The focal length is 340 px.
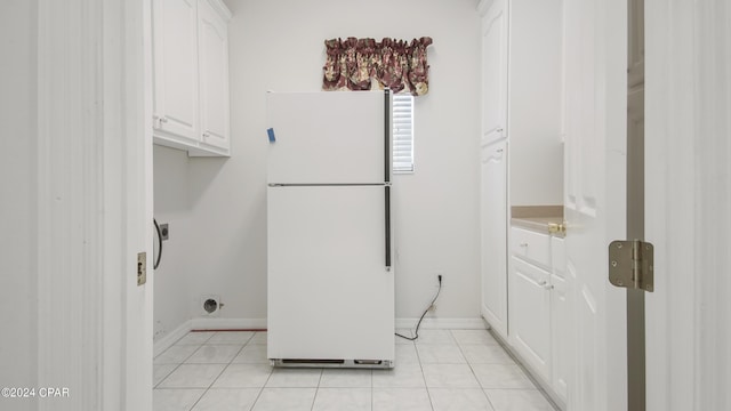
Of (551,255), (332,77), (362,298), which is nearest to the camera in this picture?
(551,255)

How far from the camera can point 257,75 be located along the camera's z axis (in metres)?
2.69

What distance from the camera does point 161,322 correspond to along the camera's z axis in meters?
2.35

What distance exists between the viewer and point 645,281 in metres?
0.56

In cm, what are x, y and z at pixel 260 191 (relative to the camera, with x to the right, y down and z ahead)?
(-83, -11, 271)

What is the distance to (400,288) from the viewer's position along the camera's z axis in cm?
270

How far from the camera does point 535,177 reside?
2.13m

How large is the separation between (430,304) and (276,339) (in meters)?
1.23

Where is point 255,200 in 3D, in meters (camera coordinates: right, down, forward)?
(-0.88, -0.04, 2.72)

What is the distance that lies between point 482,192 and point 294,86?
66.3 inches

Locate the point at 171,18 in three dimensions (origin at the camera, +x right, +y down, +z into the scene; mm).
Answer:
(-1064, -1027, 1878)

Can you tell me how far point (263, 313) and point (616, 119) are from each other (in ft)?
8.78

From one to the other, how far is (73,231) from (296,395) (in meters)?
1.64

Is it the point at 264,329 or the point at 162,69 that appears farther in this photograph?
the point at 264,329

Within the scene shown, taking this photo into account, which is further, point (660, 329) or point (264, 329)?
point (264, 329)

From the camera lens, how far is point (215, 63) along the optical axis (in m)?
2.44

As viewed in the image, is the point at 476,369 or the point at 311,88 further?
the point at 311,88

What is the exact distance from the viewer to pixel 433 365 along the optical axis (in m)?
2.10

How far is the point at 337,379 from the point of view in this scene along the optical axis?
6.42ft

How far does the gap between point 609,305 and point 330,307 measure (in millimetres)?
1607

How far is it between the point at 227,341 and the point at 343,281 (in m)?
1.13

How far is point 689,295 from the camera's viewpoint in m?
0.48

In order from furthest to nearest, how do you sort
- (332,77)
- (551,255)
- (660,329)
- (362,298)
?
(332,77), (362,298), (551,255), (660,329)
